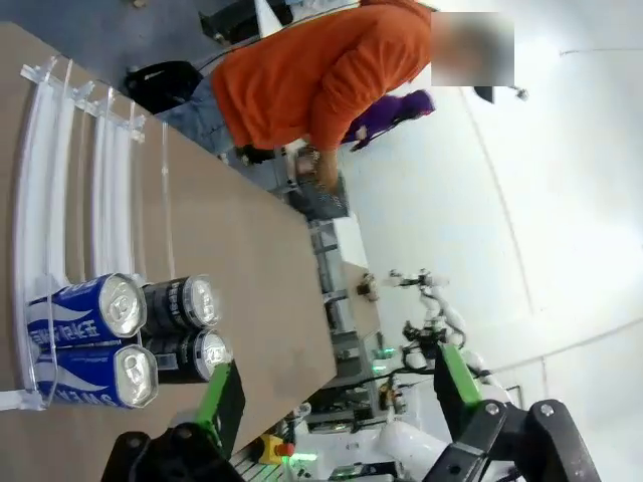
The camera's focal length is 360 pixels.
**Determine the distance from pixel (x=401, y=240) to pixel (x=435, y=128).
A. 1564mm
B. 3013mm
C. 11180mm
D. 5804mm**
A

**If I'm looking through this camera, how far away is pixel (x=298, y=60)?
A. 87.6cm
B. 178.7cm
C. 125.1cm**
A

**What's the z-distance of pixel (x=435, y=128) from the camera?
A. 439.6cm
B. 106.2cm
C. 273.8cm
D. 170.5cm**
A

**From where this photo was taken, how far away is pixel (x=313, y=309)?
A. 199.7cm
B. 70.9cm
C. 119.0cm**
C

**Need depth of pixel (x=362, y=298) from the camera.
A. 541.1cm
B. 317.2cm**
B

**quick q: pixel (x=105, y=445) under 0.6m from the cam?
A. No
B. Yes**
B

